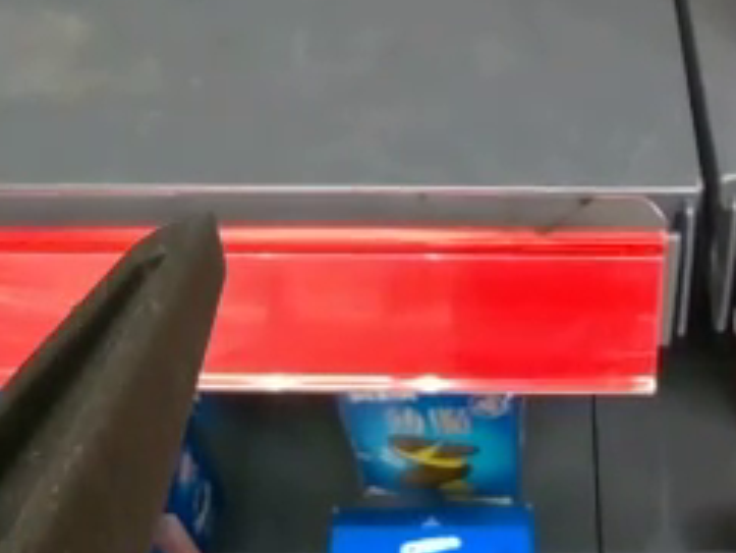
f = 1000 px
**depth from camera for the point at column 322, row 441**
65 cm

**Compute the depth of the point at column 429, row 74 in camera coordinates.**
25 cm

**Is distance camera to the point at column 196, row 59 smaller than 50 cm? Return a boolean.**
True

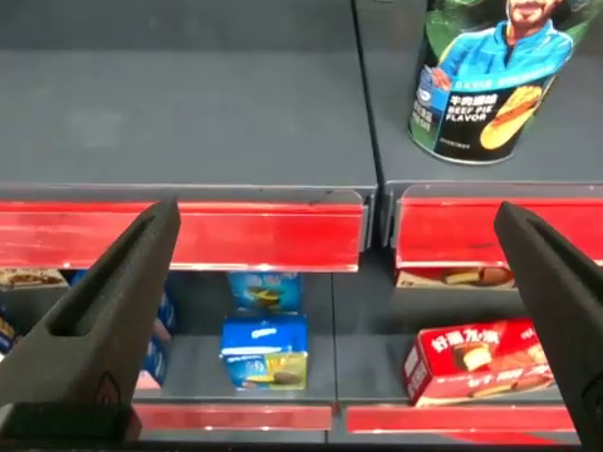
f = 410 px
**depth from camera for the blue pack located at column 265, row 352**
46 cm

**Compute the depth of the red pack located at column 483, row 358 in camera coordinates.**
47 cm

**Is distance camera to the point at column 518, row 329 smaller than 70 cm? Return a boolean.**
True

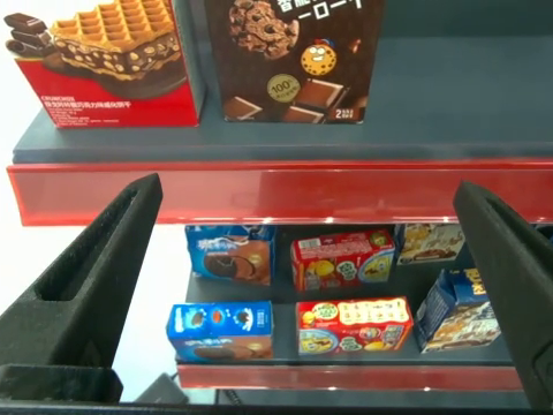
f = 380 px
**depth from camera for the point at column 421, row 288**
57 cm

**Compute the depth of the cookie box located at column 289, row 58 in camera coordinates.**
21 cm

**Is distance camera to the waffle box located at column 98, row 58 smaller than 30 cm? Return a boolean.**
True

